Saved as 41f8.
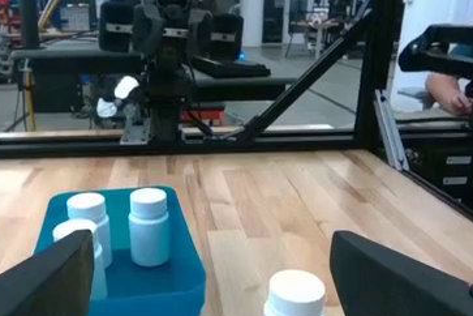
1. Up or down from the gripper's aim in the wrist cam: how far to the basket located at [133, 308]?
Looks like 12.8cm down.
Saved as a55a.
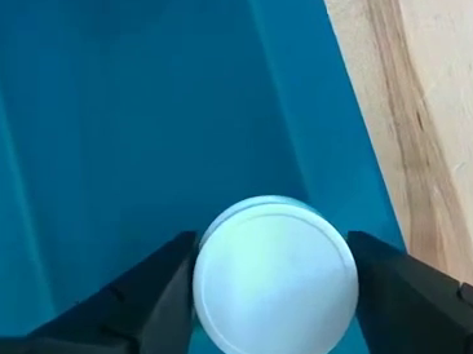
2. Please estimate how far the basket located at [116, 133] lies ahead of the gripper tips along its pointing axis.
6.5cm more.
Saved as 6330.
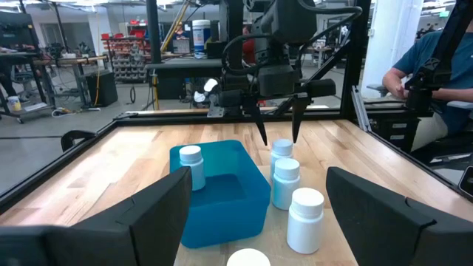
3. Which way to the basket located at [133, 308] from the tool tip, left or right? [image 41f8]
That's left.
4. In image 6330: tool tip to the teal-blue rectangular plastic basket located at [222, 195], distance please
The fingertips are 32.6cm from the teal-blue rectangular plastic basket located at [222, 195].
